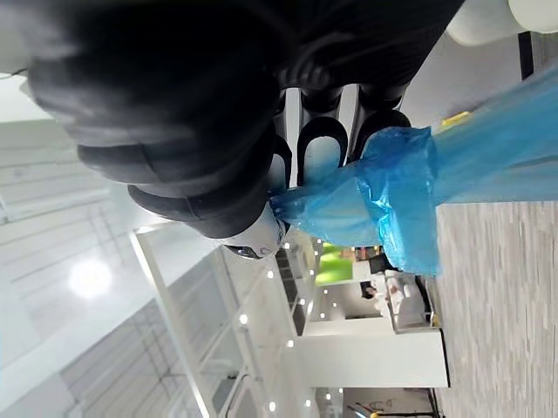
Need depth of the spot at (507, 120) from the camera.
Approximately 77 millimeters
Need depth of the spot at (64, 121) from the camera.
Approximately 68 millimeters
Need depth of the spot at (494, 180) from the camera.
Approximately 92 millimeters
Need depth of the spot at (292, 53) from the camera.
Approximately 68 millimeters
Need depth of the spot at (399, 199) from the camera.
Approximately 90 millimeters
Need depth of the spot at (368, 212) from the camera.
Approximately 95 millimeters
